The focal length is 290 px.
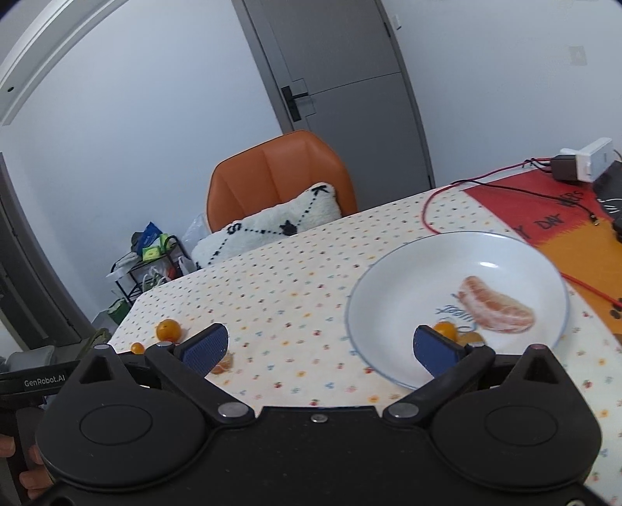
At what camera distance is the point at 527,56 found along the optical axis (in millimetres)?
553

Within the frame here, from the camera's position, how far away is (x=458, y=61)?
0.948 metres

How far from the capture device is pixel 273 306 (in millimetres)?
379

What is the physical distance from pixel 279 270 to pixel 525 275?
0.353m

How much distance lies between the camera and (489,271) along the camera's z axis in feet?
0.893

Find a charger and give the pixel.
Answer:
[583, 158]

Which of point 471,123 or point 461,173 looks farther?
point 461,173

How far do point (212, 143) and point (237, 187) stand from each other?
1.031 m

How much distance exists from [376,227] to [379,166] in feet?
4.968

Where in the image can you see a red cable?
(429, 199)

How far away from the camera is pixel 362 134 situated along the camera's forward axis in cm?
174.1

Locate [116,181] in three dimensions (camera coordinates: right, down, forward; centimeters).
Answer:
(-153.1, -57.4, 174.4)

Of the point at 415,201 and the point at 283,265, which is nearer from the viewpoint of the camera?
the point at 283,265

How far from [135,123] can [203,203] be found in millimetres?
801

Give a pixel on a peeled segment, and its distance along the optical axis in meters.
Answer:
(496, 310), 0.215 meters

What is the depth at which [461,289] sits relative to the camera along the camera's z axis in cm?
26.2

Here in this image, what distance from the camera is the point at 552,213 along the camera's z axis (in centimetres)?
33.3

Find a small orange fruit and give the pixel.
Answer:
[445, 329]

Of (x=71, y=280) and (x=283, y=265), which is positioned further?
(x=71, y=280)

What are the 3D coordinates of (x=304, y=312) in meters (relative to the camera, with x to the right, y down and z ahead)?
(-0.018, 0.068, 0.350)

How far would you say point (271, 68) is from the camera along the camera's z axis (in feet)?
4.933

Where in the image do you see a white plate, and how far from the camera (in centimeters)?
(412,269), 31.3 centimeters

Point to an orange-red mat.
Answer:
(575, 234)
